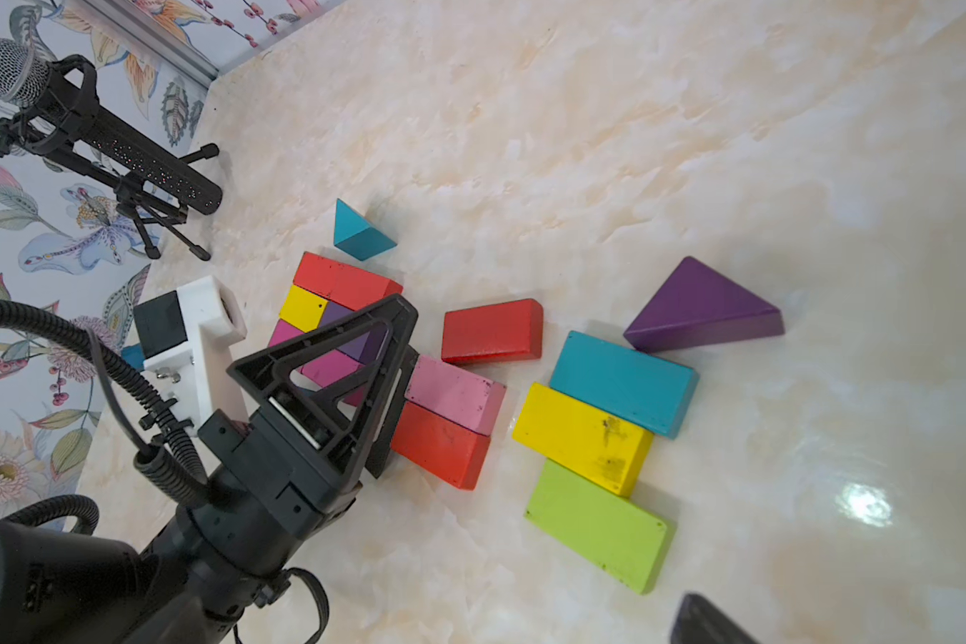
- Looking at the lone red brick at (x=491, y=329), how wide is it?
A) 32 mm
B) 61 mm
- A
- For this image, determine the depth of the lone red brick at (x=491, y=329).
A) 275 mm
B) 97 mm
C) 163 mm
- A
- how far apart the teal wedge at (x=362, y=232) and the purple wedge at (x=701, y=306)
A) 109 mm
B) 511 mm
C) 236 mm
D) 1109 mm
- C
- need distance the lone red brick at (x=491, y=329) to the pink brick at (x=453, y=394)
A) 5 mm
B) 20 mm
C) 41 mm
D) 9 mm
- C
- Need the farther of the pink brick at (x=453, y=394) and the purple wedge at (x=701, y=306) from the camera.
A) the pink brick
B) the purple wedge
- A
